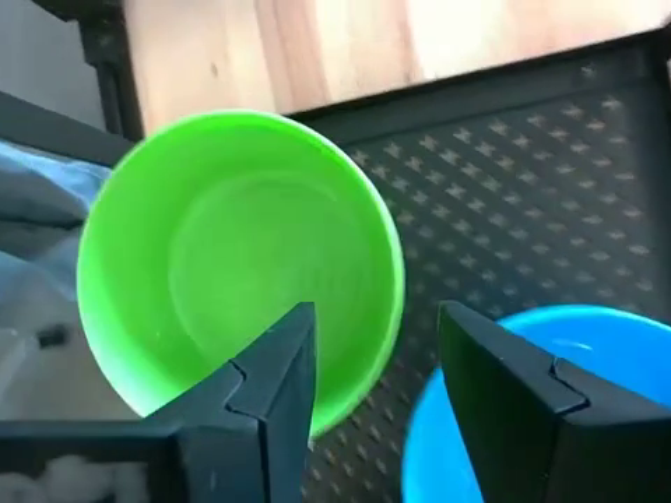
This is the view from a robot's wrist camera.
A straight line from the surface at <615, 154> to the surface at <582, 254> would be 45 millimeters long.
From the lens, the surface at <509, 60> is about 199 millimeters away.
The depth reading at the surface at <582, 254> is 195 millimeters.
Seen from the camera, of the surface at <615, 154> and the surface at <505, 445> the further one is the surface at <615, 154>.
